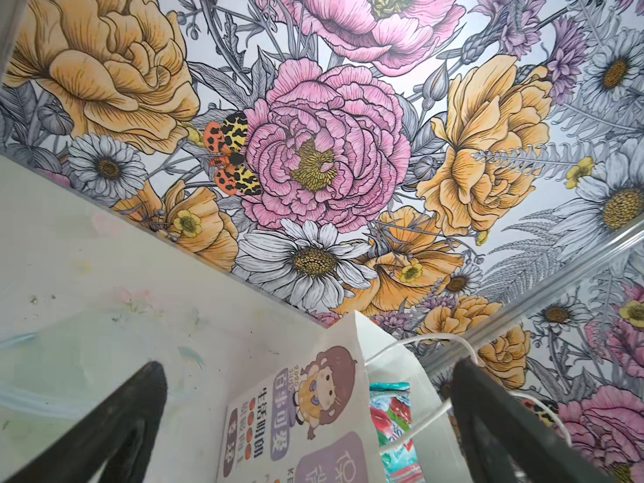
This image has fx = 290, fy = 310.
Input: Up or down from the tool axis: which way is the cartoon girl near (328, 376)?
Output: It's down.
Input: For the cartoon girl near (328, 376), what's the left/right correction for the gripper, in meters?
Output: It comes to 0.022 m right.
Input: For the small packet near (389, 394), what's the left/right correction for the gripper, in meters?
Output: It comes to 0.094 m right.
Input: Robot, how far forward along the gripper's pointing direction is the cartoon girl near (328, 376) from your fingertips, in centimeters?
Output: About 15.4 cm along the axis.
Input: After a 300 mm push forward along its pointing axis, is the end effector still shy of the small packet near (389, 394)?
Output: No
